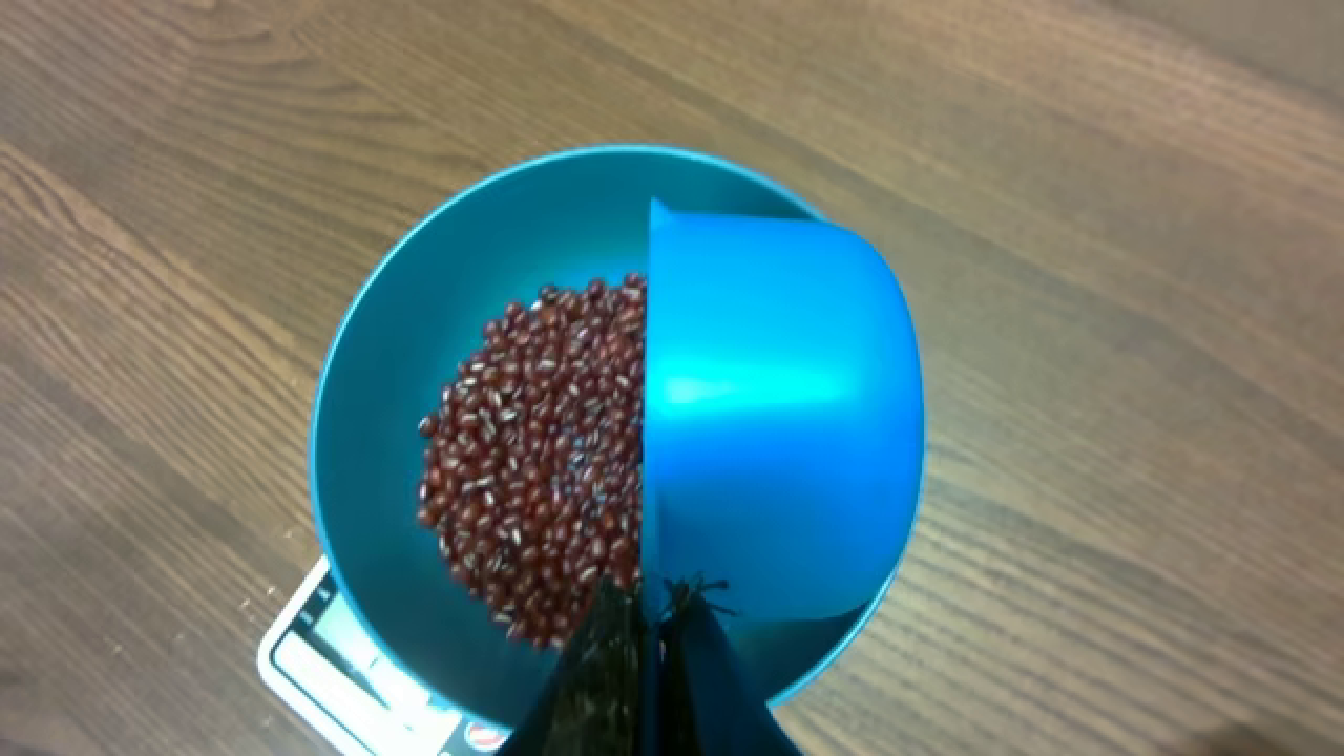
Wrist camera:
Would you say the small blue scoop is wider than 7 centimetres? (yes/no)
No.
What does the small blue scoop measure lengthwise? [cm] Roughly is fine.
About 7 centimetres.
